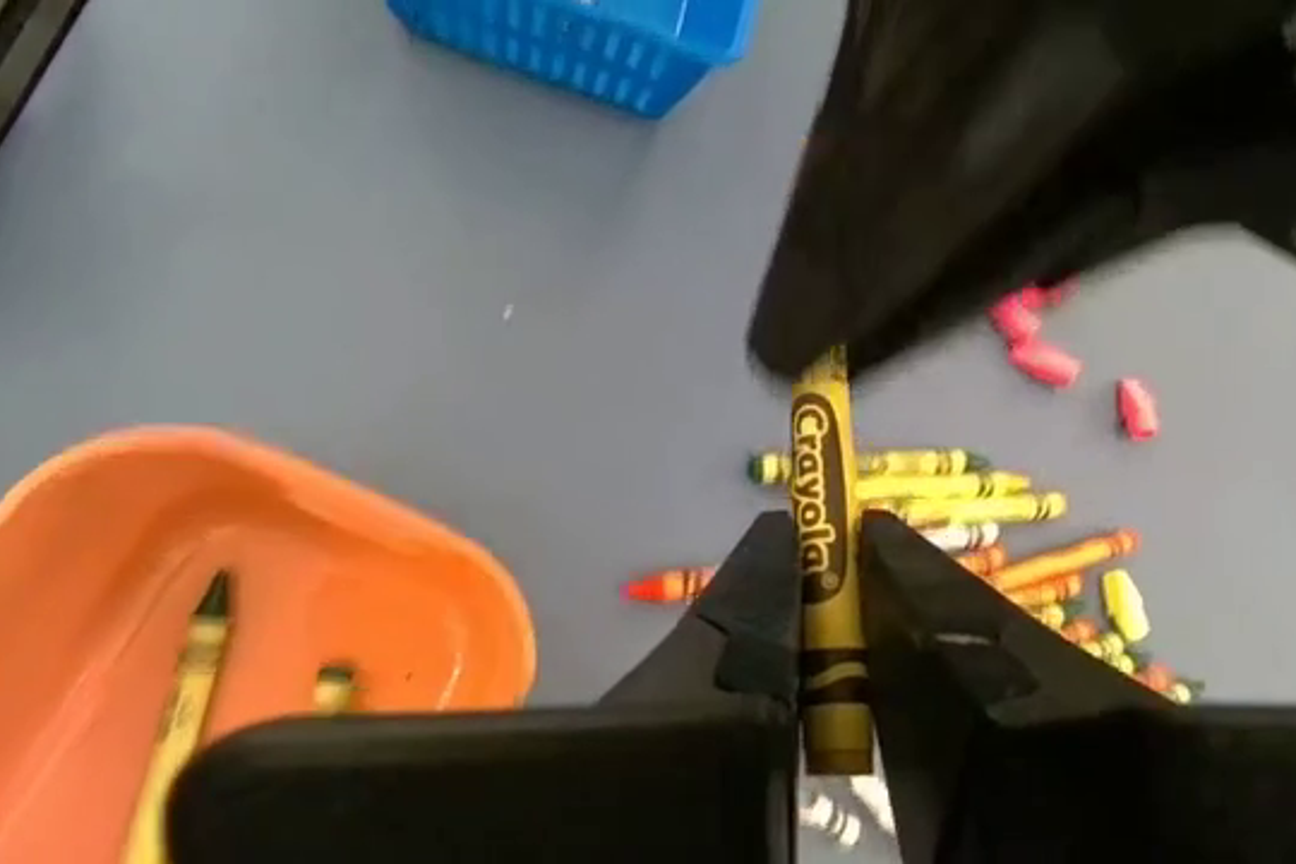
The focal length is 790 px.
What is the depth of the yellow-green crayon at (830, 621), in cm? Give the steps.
True size ≈ 5.3 cm
Edge pixels: (817, 364), (839, 774)
Apparent size = √((839 - 817)² + (774 - 364)²) = 411 px
Distance from the camera = focal length × true size / apparent size = 790 × 5.3 / 411 = 10.2 cm
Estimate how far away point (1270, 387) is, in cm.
35.2
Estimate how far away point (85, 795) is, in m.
0.183
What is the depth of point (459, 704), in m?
0.210
